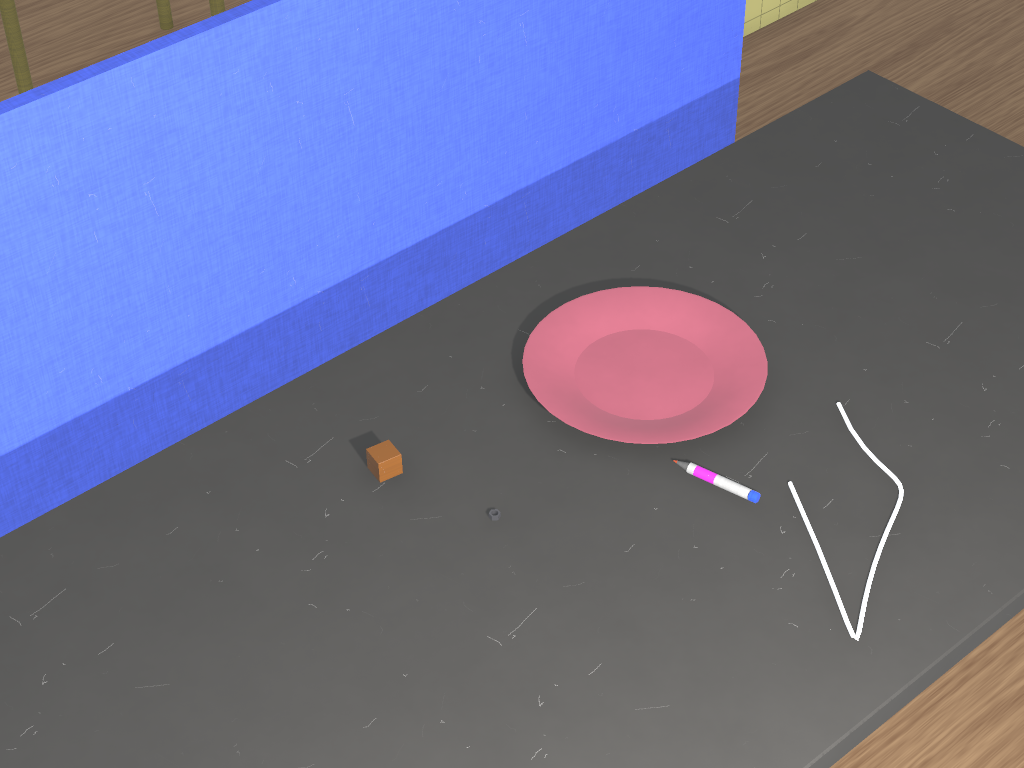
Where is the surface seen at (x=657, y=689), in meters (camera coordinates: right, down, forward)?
(0.121, 0.253, 1.470)

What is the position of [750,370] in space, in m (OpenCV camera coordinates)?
(0.235, -0.013, 1.752)

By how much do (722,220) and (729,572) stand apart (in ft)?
1.750

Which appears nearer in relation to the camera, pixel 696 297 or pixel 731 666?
pixel 731 666

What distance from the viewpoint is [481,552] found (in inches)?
62.62

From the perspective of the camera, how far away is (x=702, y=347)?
70.71 inches

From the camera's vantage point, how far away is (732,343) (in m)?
1.788

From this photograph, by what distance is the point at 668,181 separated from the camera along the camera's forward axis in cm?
202.9

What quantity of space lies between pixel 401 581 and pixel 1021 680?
114.6 cm

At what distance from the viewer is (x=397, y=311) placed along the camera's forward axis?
2.174 meters

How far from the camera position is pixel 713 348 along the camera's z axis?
1791 mm

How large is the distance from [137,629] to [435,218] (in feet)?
2.526

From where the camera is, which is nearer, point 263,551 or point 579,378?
point 263,551

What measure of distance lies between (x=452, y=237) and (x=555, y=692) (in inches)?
32.94

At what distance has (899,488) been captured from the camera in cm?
164.0

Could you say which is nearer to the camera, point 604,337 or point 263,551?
point 263,551

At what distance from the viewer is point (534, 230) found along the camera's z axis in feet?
7.470
